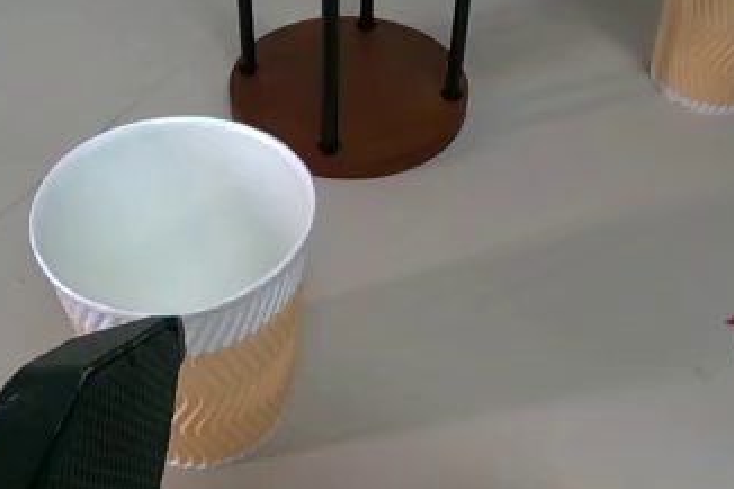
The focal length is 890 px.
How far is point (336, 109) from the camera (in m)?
0.35
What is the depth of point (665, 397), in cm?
29.6
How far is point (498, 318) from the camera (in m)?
0.32
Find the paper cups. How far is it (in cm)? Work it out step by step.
Pixel: (178, 285)
Edges: (106, 132), (290, 388)
Apparent size = sqrt((290 - 106)^2 + (388 - 132)^2) = 315 px
Physical size ≈ 9.3 cm
Distance = focal length * physical size / apparent size = 890 * 9.3 / 315 = 26.3 cm
